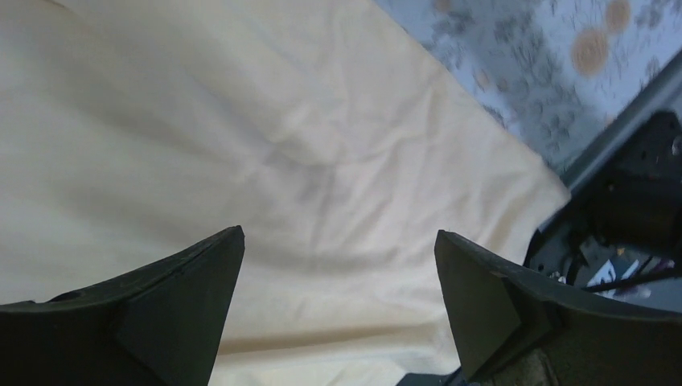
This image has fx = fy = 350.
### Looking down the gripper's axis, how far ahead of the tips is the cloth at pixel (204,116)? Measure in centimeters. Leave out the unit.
8.4

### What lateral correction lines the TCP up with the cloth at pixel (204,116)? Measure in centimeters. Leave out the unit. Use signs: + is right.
-7.9

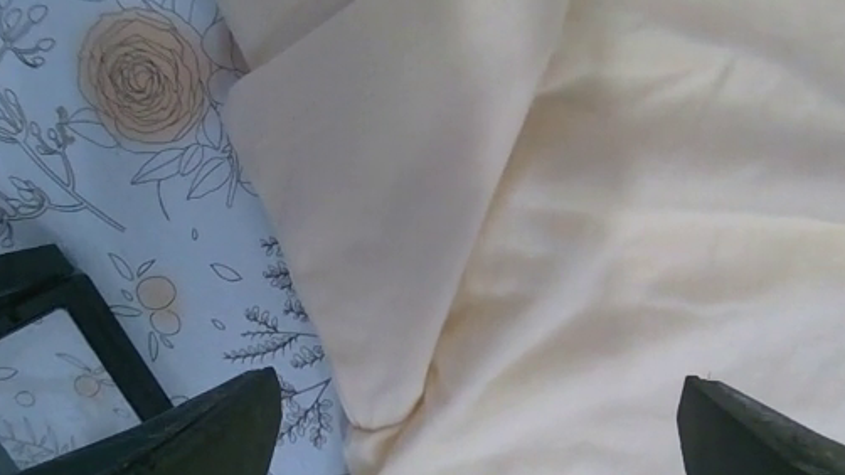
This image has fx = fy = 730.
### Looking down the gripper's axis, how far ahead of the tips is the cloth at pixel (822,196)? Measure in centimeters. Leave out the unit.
8.3

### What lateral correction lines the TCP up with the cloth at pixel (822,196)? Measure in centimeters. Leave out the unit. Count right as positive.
10.3

